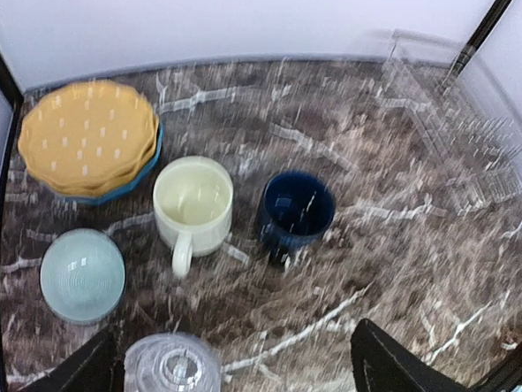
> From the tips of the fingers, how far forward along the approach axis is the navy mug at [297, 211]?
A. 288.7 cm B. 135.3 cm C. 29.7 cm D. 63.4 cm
C
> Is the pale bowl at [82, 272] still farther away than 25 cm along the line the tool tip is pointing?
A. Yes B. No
B
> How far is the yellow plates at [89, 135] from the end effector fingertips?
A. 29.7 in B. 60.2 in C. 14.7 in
C
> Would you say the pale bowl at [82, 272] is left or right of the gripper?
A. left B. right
A
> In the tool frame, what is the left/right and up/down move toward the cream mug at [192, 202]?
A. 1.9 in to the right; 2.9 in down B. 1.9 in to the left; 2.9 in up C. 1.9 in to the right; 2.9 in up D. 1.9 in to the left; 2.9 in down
D
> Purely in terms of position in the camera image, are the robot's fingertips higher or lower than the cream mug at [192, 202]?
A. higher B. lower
B
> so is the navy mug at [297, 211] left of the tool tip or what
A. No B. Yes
A
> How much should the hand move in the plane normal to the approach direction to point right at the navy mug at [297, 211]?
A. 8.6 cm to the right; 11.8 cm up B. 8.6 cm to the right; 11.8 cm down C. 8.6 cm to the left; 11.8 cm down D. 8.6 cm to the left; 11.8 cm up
B
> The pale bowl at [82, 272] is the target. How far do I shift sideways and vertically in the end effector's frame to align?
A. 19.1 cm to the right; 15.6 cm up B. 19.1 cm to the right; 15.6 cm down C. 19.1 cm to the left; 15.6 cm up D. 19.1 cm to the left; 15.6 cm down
D
